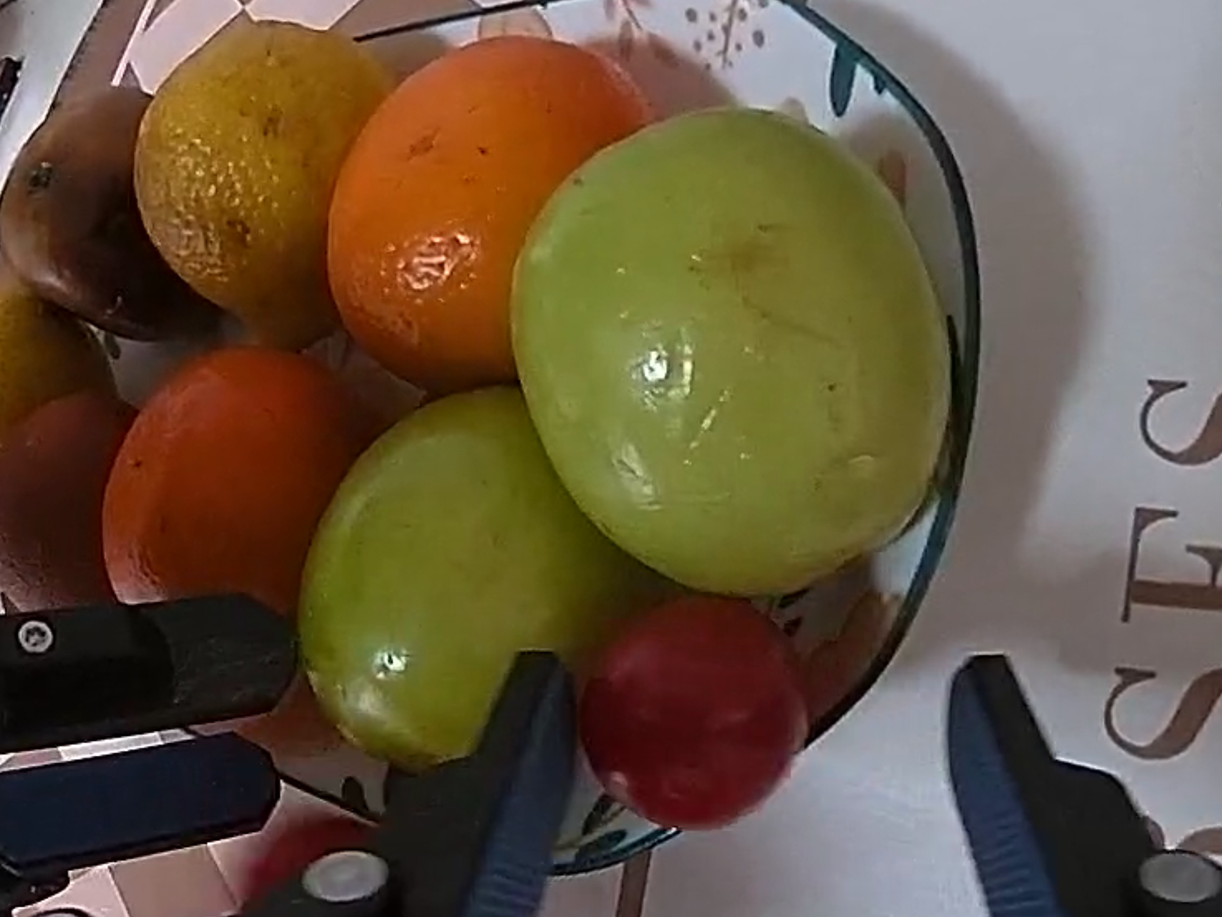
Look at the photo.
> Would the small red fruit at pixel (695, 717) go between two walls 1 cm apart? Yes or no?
no
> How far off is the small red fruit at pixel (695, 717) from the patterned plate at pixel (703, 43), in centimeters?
approximately 12.2 cm
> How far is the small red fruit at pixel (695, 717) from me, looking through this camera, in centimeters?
approximately 11.7 cm
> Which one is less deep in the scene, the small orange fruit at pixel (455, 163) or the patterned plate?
the small orange fruit
